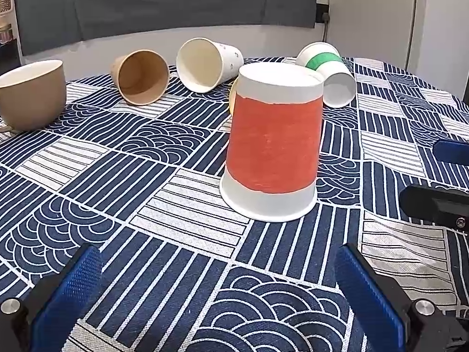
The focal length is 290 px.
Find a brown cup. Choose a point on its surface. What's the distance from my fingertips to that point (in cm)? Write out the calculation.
Where the fingertips would meet: at (215, 239), depth ≈ 13.1 cm
Brown cup: at (140, 75), depth ≈ 36.9 cm
Ahead = object depth - fingertip depth = 36.9 - 13.1 = 23.8 cm
Right of the fingertips ≈ -10.2 cm
Down from the fingertips ≈ -15.4 cm
Straight-line distance = √(ahead² + right² + down²) = √(23.8² + (-10.2)² + (-15.4)²) = 30.1 cm
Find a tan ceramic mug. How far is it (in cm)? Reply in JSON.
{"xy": [29, 94], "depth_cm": 27.0}
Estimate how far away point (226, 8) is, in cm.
96.9
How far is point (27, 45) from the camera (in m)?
0.810
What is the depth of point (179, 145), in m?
0.273
